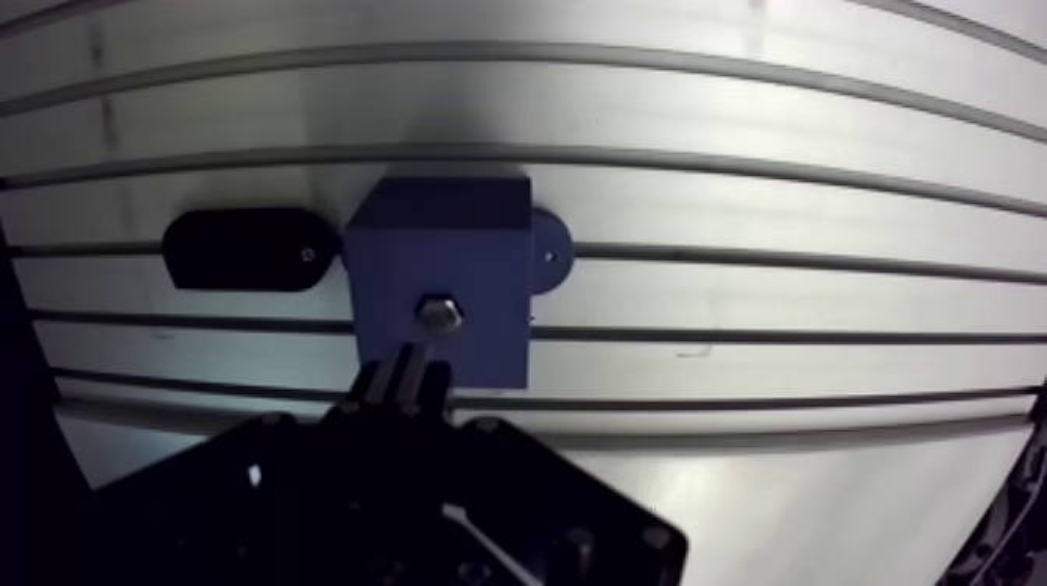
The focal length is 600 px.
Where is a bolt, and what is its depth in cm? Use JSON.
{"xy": [438, 312], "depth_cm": 24.1}
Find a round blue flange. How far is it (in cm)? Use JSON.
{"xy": [553, 245], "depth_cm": 29.4}
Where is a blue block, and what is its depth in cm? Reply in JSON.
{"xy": [438, 240], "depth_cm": 22.9}
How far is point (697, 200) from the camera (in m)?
0.291
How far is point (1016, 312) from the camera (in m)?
0.318
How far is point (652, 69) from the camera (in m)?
0.260
